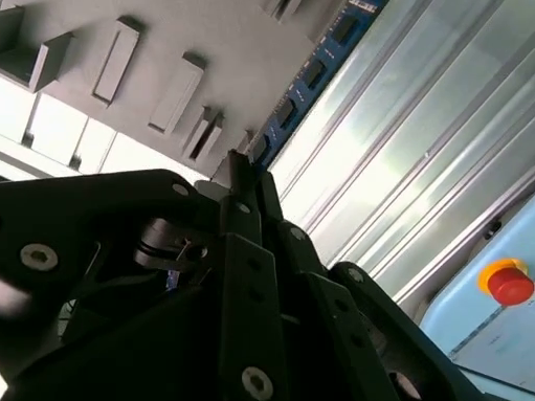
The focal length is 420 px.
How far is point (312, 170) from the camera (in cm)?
32.8
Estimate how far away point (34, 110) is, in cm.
31.3
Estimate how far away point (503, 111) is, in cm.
29.7
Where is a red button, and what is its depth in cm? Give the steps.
Location: (511, 288)
Endpoints: (497, 300), (523, 273)
Size in pixels = sqrt((523 - 497)^2 + (300 - 273)^2) = 37 px
Real size ≈ 2.8 cm
Depth = focal length * real size / size in pixels = 420 * 2.8 / 37 = 31.8 cm
